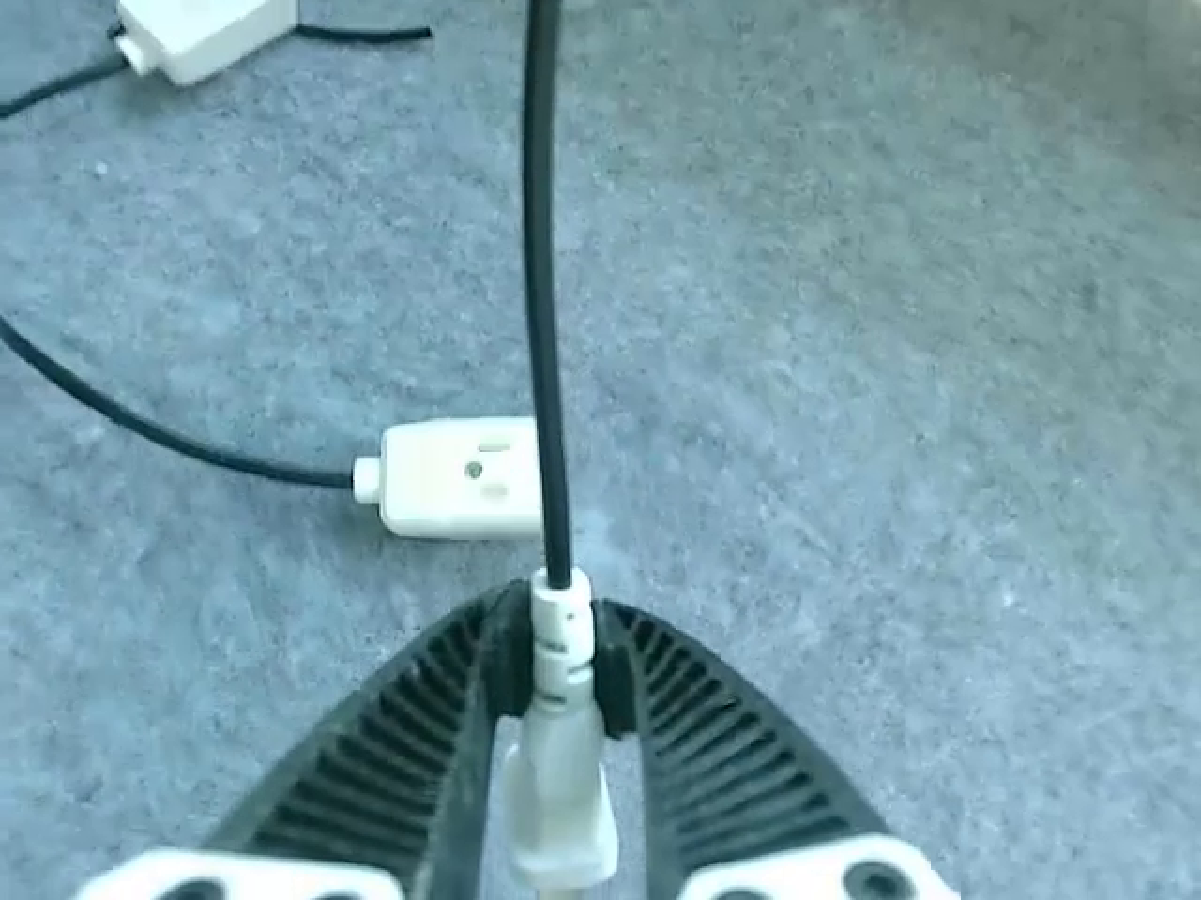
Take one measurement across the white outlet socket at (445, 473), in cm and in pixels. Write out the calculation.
Actual span ~ 3.2 cm
Endpoints: (444, 418), (448, 538)
Apparent span = sqrt((448 - 444)**2 + (538 - 418)**2) = 120 px
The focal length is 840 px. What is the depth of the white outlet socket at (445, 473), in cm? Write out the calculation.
Distance = focal length * actual span / apparent span = 840 * 3.2 / 120 = 22.4 cm
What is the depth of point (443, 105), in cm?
28.7
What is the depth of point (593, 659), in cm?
11.7
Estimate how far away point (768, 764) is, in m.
0.089
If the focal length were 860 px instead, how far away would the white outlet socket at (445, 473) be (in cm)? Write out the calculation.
Distance = focal length * actual span / apparent span = 860 * 3.2 / 120 = 22.9 cm
